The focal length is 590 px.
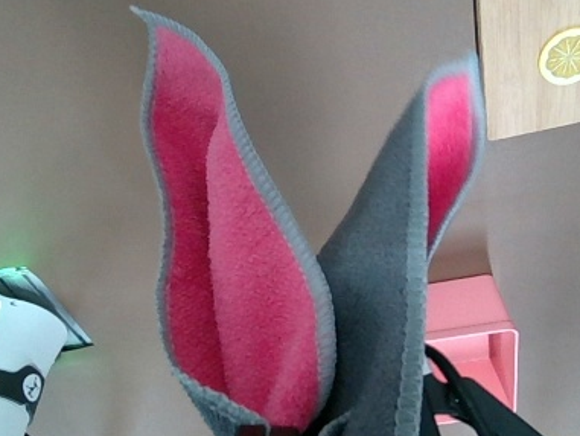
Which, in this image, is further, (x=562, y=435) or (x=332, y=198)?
(x=562, y=435)

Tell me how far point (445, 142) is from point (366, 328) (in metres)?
0.06

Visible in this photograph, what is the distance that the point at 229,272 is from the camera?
18.6 centimetres

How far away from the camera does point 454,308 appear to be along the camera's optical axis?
793 mm

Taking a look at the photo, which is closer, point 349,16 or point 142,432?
point 349,16

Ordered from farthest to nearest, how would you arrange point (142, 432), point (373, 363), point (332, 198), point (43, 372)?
point (142, 432), point (43, 372), point (332, 198), point (373, 363)

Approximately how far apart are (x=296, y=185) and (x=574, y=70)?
0.32m

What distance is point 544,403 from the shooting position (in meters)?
1.09

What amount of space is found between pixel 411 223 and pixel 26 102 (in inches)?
22.26

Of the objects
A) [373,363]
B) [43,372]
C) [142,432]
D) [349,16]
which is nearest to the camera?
[373,363]

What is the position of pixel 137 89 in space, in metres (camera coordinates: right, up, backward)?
(-0.155, 0.131, -0.608)

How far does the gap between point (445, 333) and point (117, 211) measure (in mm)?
449

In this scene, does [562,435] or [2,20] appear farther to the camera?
[562,435]

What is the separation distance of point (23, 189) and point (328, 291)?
0.62m

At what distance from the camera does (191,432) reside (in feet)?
3.82

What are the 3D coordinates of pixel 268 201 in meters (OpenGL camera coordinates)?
(-0.006, 0.005, -0.179)

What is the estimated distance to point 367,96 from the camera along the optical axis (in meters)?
0.61

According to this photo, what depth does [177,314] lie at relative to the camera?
0.618ft

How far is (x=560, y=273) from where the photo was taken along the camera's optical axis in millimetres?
816

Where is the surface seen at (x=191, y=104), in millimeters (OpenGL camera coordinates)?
(-33, 38, -201)

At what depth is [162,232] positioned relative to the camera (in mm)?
757

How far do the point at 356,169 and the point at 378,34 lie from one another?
0.17m

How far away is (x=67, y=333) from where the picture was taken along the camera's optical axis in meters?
0.91
